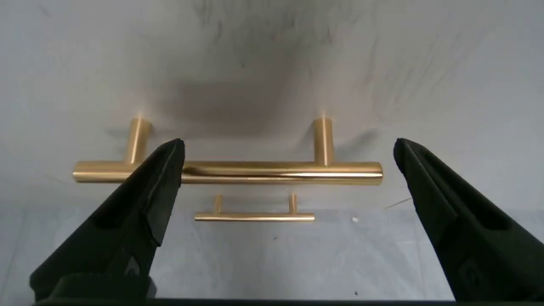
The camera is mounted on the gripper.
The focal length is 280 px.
The image puts the surface at 186,271 at a depth of 517 mm.
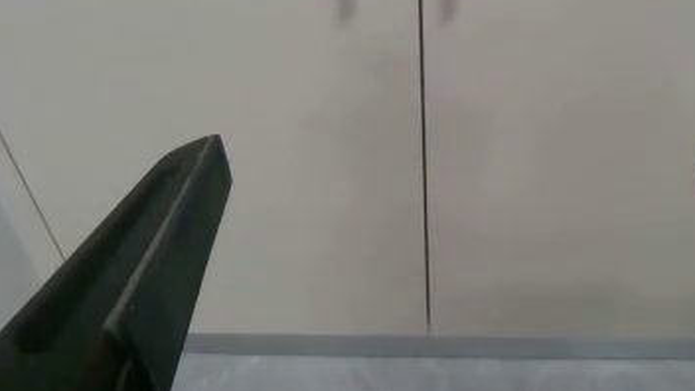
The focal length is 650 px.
The image puts the surface at 281,101 at a depth of 582 mm.
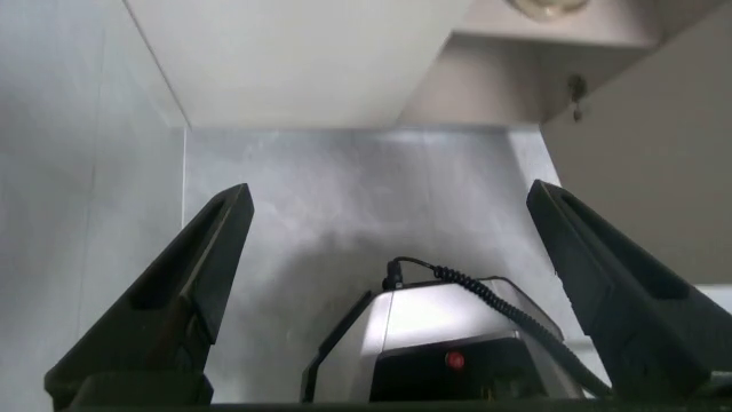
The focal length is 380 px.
The image puts the surface at 106,283 at a depth of 466 mm.
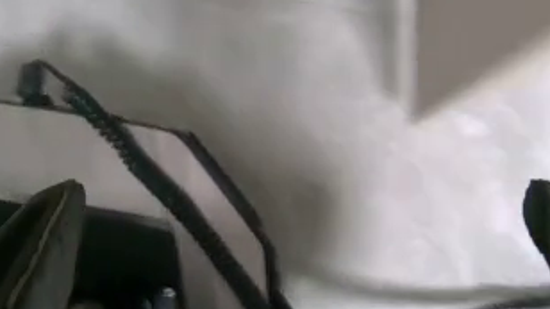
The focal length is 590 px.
The image puts the surface at 331,206 at a depth of 815 mm.
